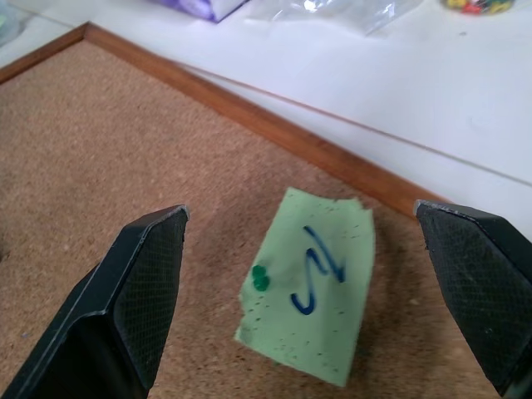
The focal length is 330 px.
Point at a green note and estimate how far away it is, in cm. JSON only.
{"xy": [312, 283], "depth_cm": 14.3}
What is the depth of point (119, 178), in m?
0.19
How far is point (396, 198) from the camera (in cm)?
16.3
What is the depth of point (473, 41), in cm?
24.0
